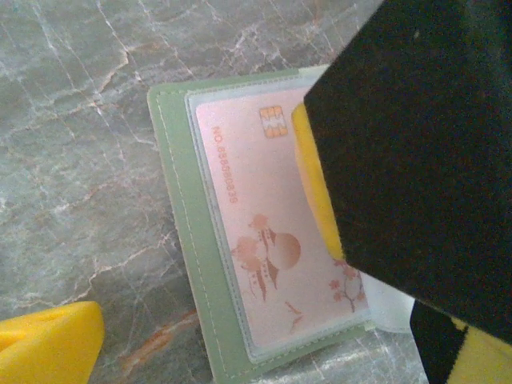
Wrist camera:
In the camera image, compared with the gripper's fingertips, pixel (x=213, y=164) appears higher.
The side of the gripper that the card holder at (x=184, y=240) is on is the left.
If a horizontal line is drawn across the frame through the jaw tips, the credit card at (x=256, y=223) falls above it.
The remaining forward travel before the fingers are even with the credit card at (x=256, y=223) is 25mm.
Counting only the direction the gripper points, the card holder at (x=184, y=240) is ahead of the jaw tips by 19mm.
